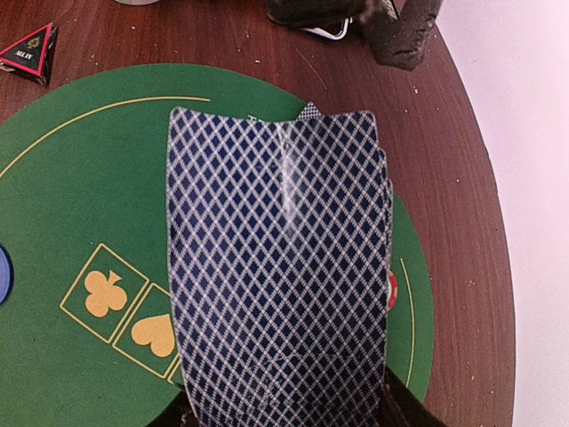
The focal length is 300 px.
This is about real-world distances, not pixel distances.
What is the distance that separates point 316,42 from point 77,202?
0.293m

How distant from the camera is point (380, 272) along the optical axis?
0.246 feet

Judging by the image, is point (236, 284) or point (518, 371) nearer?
point (236, 284)

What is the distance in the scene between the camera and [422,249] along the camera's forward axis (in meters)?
0.313

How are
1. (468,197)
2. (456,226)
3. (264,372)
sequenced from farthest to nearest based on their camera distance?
(468,197)
(456,226)
(264,372)

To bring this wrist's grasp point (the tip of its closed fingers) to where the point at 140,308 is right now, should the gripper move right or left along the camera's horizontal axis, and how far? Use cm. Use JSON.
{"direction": "left", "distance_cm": 10.3}

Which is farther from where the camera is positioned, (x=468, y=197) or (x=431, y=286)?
(x=468, y=197)

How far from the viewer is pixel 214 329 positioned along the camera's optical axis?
66mm

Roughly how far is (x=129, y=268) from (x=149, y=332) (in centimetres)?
4.6

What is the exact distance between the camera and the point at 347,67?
0.322 m

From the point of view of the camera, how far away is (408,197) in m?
0.318

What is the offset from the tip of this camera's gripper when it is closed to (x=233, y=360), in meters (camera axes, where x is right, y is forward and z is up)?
(-0.015, -0.026, 0.019)

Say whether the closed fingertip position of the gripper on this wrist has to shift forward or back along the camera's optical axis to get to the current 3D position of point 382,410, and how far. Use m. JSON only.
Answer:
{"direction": "back", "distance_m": 0.026}

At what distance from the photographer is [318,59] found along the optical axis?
305mm

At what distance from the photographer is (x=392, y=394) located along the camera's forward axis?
6.5 cm

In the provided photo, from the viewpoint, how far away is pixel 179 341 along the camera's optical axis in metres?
0.063

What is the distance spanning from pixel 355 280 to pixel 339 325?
1.2 centimetres

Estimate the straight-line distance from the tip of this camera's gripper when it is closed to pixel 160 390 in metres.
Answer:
0.141

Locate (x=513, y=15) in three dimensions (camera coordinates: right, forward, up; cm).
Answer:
(40.0, 35.3, 34.7)

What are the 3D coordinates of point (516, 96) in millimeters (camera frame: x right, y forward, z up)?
(387, 387, 195)

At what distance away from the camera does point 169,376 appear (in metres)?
0.178

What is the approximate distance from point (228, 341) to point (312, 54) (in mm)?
314

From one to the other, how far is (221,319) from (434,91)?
0.463 metres

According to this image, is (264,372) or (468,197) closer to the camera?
(264,372)

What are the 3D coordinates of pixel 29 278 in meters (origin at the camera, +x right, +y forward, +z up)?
(-0.176, 0.149, -0.046)

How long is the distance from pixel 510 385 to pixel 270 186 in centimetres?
58.6

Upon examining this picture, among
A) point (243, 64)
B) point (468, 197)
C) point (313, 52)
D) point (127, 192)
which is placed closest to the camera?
point (127, 192)
